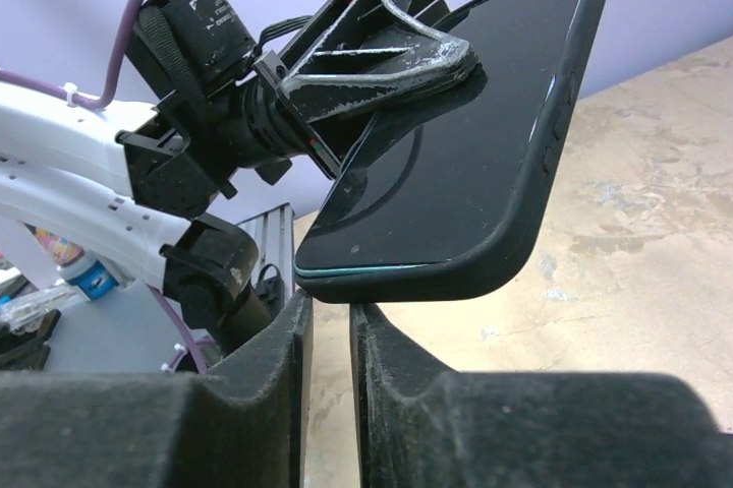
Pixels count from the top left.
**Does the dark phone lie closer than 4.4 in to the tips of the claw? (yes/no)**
Yes

